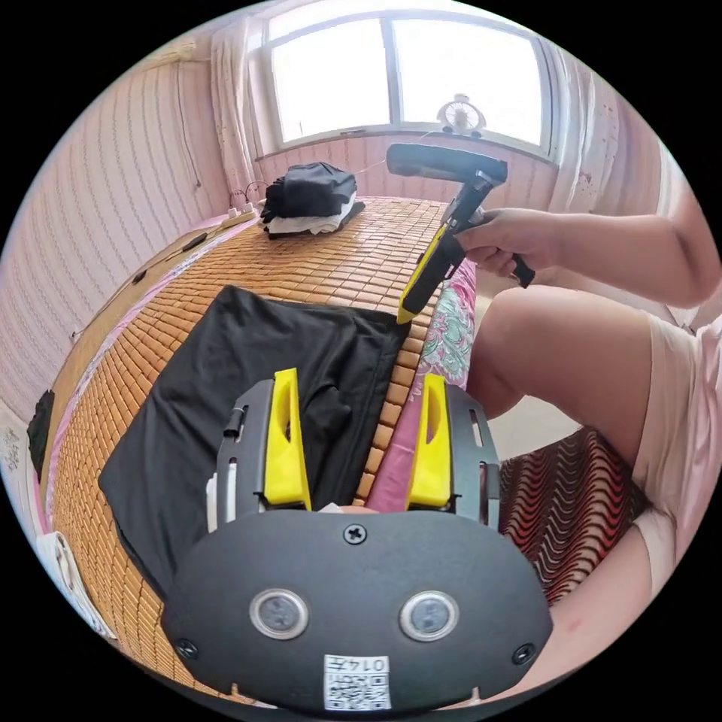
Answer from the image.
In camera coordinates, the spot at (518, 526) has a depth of 23.4cm.
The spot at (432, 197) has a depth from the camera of 104.8cm.
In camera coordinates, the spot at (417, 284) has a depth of 21.9cm.
